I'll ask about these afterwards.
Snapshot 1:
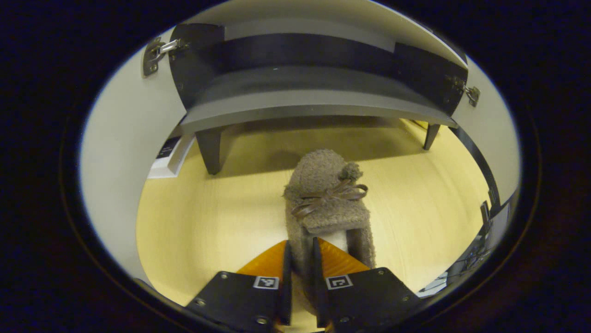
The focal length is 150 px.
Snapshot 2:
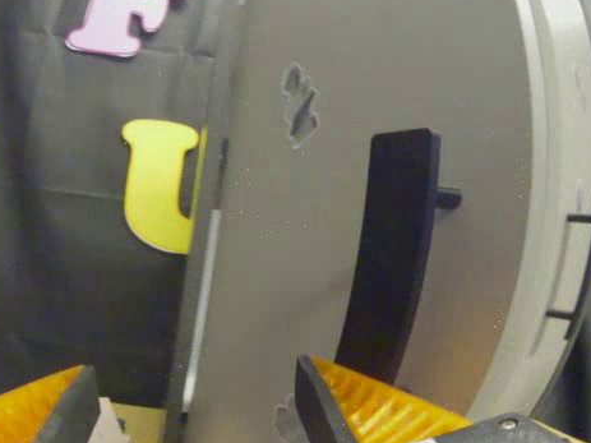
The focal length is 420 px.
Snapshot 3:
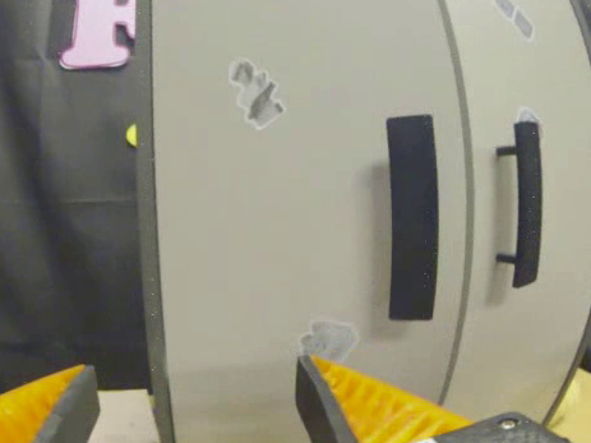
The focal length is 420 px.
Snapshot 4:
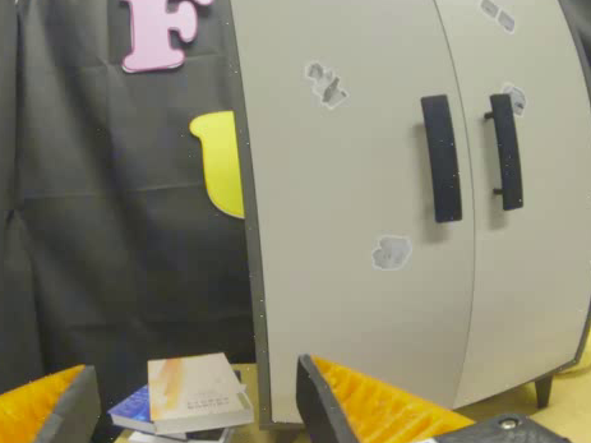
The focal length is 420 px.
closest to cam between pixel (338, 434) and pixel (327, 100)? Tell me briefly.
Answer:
It looks like pixel (338, 434) is nearer.
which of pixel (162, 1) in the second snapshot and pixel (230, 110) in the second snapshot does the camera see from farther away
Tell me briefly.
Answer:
Pixel (162, 1) in the second snapshot lies farther out.
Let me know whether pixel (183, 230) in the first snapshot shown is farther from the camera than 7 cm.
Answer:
Yep
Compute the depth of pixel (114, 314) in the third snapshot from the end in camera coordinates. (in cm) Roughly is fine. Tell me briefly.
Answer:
The depth is 86 cm.
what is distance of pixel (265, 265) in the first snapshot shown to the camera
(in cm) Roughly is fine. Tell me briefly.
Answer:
Roughly 8 cm from the viewpoint.
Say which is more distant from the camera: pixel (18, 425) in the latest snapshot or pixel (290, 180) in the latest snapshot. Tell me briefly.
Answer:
Pixel (290, 180) in the latest snapshot is the more distant one.
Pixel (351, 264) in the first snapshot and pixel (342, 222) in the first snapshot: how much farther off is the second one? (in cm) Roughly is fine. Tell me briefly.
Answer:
I'd say 4 cm.
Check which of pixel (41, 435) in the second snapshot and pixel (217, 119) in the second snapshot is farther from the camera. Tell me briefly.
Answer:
Pixel (217, 119) in the second snapshot is deeper.
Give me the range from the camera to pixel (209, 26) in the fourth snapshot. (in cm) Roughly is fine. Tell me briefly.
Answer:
111 cm.
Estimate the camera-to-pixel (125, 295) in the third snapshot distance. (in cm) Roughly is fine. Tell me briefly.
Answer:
91 cm or so.
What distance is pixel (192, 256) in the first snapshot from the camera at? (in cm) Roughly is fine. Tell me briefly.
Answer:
Estimated at 12 cm.
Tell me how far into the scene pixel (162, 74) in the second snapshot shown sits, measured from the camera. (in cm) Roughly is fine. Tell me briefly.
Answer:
The camera is 91 cm from pixel (162, 74) in the second snapshot shown.
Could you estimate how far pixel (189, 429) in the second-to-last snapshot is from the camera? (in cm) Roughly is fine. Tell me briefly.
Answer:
Close to 34 cm.
